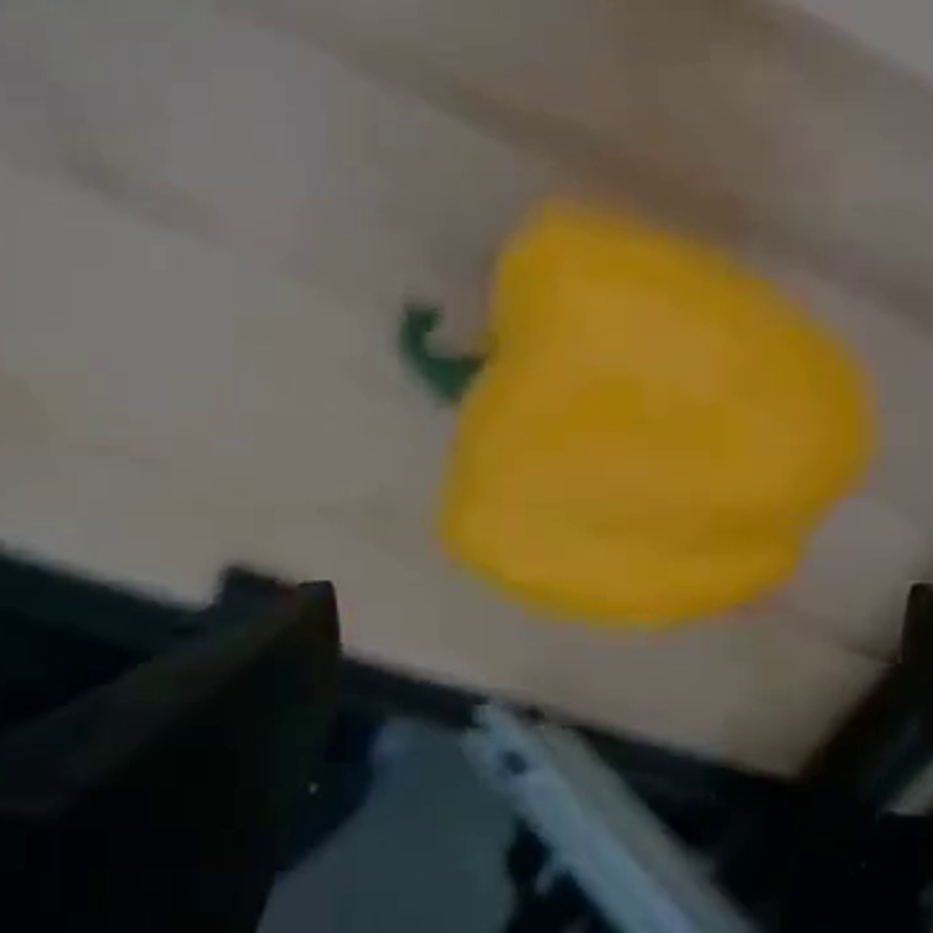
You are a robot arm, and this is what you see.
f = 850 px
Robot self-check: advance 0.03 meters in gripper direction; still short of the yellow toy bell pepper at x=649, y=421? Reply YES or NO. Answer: YES
